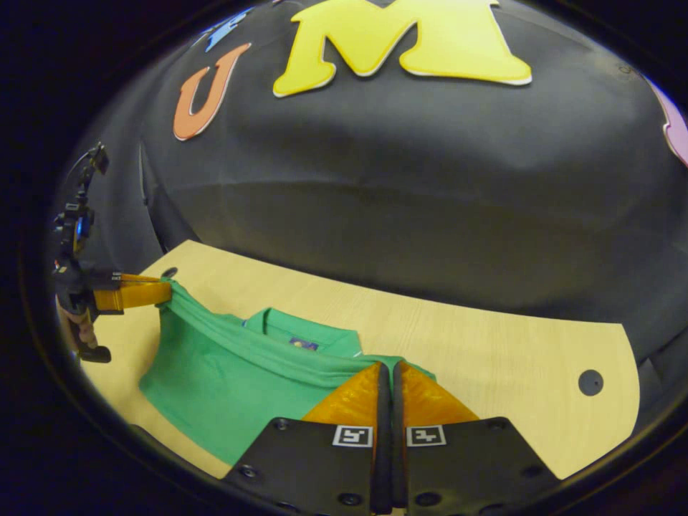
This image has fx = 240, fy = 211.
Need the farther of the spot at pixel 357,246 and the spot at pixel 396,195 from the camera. The spot at pixel 357,246
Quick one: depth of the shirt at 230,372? 236mm
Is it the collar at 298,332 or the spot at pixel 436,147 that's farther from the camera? The collar at 298,332
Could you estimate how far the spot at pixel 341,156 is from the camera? 269mm
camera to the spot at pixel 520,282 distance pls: 247mm
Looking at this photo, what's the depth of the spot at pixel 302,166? 303mm
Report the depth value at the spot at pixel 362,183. 277mm
